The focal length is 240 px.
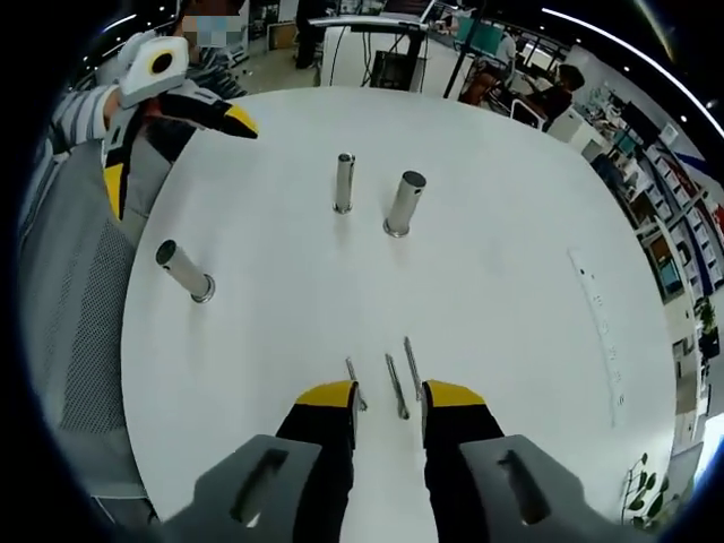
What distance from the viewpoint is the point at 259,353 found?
0.16 meters

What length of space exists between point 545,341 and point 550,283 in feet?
0.25

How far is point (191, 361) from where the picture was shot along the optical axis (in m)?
0.14

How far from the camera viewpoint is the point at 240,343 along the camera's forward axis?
0.16 m

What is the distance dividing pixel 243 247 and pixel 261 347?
0.09 meters

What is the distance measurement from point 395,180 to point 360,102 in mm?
233

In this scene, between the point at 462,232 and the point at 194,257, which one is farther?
the point at 462,232

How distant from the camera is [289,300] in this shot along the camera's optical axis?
0.588ft

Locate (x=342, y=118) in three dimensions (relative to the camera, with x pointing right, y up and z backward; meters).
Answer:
(-0.054, 0.250, -0.314)

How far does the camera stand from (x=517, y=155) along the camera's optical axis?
370 mm

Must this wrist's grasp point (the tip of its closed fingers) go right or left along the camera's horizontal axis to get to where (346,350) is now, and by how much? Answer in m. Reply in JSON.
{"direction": "left", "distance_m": 0.026}

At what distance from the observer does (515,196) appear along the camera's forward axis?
0.30 metres

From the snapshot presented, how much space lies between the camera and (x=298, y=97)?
0.34 meters

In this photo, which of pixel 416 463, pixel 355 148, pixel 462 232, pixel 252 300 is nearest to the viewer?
pixel 416 463

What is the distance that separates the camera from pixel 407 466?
13.6 cm

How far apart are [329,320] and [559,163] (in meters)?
0.65

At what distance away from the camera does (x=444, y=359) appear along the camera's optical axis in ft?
0.58

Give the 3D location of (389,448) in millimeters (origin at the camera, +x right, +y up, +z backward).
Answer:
(10, -124, -141)

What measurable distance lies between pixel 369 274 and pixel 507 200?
0.23 meters

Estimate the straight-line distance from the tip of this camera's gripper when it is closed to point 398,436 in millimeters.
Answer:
60

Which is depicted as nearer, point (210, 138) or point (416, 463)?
point (416, 463)

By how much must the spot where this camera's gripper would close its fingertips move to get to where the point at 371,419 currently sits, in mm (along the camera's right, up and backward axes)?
(-8, -40, -25)

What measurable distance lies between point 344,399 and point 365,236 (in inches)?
6.07

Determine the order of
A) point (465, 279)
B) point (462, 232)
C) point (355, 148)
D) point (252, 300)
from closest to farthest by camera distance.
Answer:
point (252, 300), point (465, 279), point (462, 232), point (355, 148)

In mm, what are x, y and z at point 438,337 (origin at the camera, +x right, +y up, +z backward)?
(50, -49, -186)

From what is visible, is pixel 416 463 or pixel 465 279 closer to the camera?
pixel 416 463

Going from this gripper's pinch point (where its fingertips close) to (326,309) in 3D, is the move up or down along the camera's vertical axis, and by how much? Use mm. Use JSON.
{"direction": "up", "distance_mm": 37}
